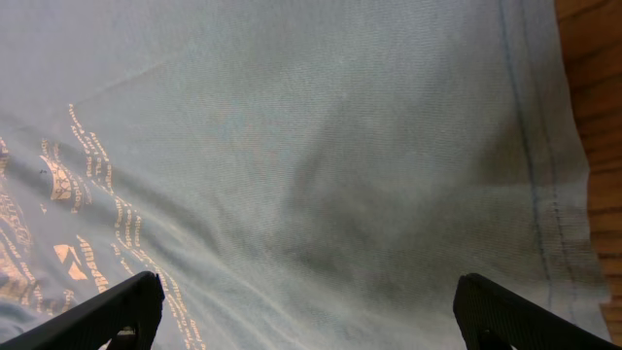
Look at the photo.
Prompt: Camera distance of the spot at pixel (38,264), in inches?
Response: 12.9in.

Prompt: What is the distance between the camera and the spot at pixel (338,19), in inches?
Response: 4.8in.

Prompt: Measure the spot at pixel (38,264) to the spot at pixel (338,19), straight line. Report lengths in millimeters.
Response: 393mm.

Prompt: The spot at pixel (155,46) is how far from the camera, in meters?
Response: 0.164m.

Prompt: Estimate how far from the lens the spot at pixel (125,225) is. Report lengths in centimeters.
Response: 23.2cm.

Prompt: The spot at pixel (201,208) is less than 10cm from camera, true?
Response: No.

